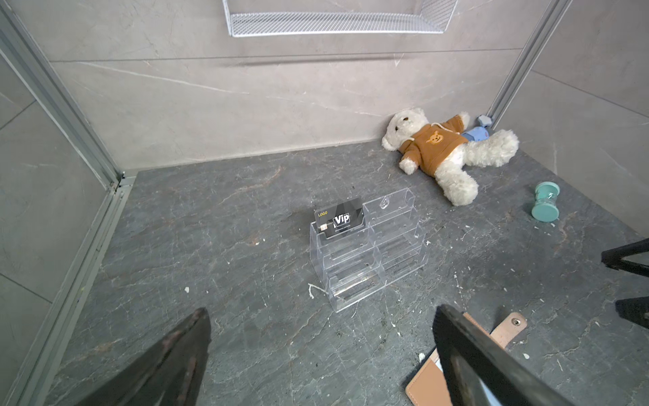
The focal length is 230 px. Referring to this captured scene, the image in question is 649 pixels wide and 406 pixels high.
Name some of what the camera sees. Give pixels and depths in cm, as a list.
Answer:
- card holder (427, 385): 30.1 cm

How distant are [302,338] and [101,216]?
0.531 m

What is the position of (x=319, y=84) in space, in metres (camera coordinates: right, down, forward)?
(-0.013, -0.260, 0.583)

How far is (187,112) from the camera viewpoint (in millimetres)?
536

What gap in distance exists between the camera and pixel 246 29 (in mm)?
389

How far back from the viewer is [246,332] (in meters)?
0.339

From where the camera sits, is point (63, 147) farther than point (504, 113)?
No

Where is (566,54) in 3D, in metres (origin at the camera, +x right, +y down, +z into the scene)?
(0.677, -0.358, 0.631)

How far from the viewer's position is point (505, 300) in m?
0.394

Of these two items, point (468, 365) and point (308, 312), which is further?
point (308, 312)

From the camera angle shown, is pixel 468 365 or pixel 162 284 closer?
pixel 468 365

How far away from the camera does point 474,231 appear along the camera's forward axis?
493mm

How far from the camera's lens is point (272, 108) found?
587 millimetres

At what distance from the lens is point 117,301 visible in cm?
35.7

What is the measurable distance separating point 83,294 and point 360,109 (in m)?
0.688

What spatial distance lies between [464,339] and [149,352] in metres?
0.101

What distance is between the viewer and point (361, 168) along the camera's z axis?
614mm

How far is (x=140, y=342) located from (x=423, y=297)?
17.20 inches
